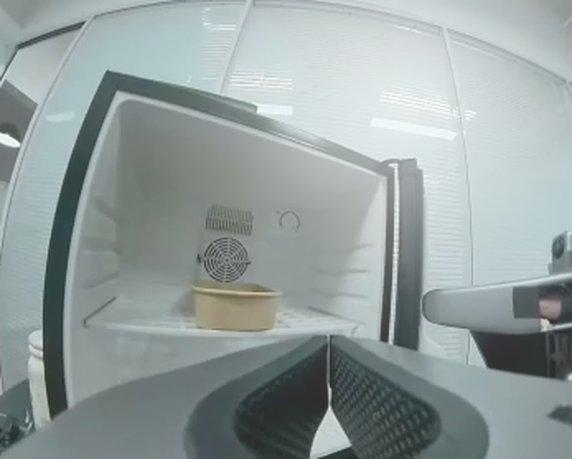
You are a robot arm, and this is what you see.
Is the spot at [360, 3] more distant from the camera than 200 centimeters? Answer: No.
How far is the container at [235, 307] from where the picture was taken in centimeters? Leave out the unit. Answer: 29.1
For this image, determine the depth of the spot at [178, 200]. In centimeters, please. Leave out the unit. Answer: 43.7
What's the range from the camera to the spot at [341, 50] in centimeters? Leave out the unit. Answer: 98.7
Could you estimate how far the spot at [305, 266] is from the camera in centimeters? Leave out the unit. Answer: 52.6
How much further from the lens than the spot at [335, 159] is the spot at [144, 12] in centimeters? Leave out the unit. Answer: 75.1
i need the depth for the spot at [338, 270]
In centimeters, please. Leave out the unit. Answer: 43.5
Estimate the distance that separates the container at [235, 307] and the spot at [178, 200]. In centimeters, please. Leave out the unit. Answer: 24.4
